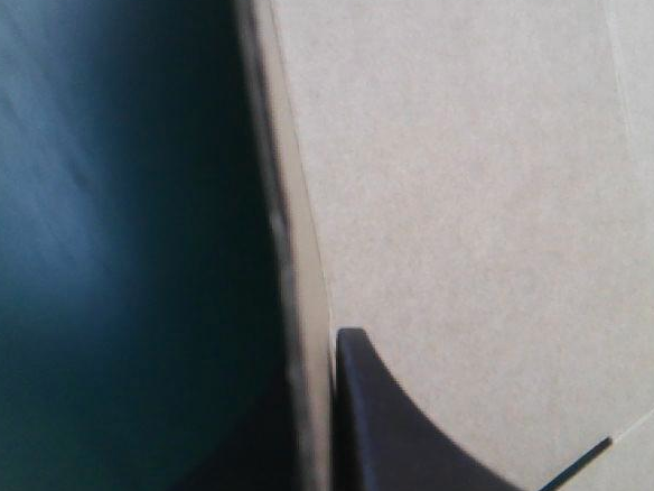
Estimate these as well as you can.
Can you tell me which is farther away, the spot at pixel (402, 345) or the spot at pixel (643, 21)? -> spot at pixel (643, 21)
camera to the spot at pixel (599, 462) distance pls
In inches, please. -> 9.8
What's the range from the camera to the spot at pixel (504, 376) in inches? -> 9.2
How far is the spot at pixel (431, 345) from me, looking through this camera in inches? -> 8.7
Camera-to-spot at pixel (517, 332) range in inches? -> 9.5
